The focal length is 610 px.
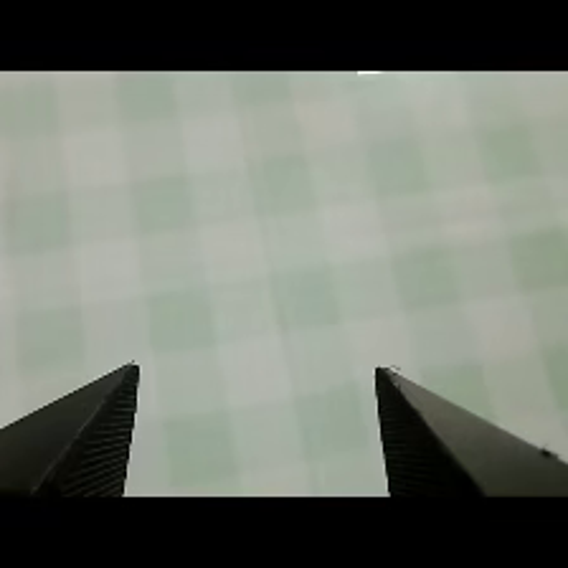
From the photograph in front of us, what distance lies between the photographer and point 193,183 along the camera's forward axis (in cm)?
39.2

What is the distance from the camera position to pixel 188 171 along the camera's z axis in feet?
1.294

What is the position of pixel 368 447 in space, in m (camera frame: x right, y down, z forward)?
(0.061, 0.090, 0.355)

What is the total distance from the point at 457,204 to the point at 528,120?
0.275 feet

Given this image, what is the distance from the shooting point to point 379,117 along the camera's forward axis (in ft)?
1.350

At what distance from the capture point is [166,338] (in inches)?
14.37

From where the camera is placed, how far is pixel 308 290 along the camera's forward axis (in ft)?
1.238

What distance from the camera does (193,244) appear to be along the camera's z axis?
0.381 m

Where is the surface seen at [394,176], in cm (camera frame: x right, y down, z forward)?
(8.5, -7.7, 40.1)

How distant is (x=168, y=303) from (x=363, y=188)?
146 millimetres

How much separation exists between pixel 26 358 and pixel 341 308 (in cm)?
19.0

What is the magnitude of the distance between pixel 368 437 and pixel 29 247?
0.236 meters

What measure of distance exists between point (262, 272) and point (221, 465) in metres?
0.118

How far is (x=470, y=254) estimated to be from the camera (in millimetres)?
389

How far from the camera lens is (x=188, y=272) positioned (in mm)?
376

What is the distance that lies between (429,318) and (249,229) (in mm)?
125

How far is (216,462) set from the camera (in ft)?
1.143

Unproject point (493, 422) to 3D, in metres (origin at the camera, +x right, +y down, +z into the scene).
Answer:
(0.136, 0.076, 0.362)
